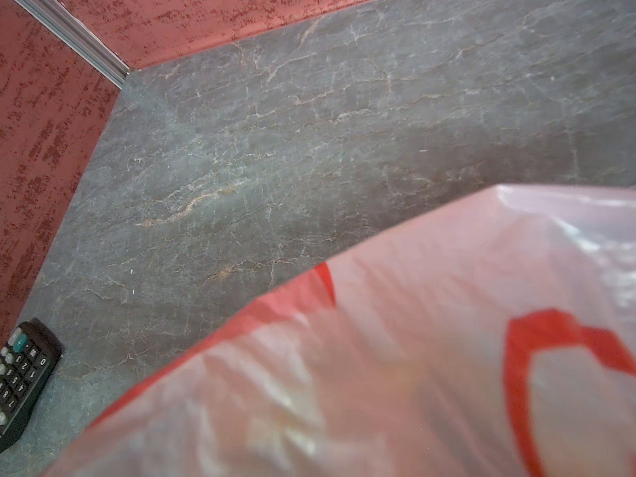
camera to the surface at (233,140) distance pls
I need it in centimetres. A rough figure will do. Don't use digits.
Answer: Thirty-five centimetres.
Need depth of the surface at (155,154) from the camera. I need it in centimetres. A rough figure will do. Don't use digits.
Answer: Forty-one centimetres.
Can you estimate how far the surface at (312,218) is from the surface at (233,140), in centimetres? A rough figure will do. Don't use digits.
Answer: Seventeen centimetres.
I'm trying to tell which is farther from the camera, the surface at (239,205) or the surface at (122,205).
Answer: The surface at (122,205).
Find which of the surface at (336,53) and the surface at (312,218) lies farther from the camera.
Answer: The surface at (336,53).
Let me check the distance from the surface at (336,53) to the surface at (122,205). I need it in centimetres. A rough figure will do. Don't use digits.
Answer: Thirty-eight centimetres.
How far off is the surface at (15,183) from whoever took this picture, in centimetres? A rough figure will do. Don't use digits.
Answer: Forty-four centimetres.
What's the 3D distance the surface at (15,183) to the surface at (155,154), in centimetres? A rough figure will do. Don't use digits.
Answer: Twenty-eight centimetres.
